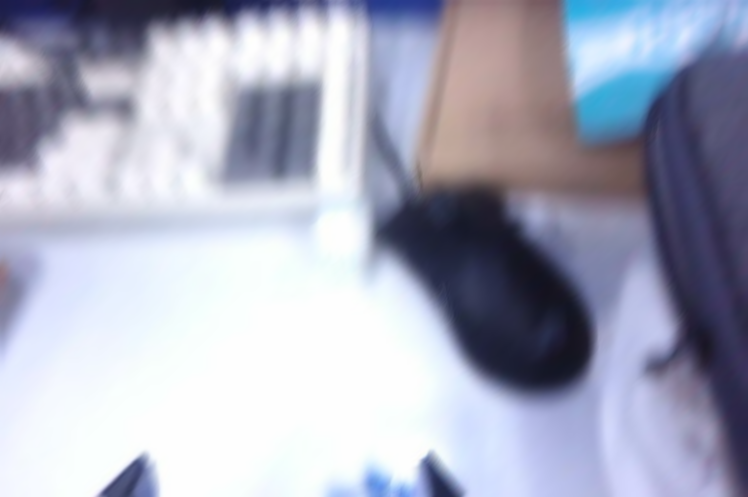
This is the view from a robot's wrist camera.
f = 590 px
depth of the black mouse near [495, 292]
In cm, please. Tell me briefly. The depth is 26.6 cm.
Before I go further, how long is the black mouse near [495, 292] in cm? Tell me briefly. 11.3 cm.
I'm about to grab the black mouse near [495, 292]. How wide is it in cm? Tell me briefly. Something like 5.5 cm.
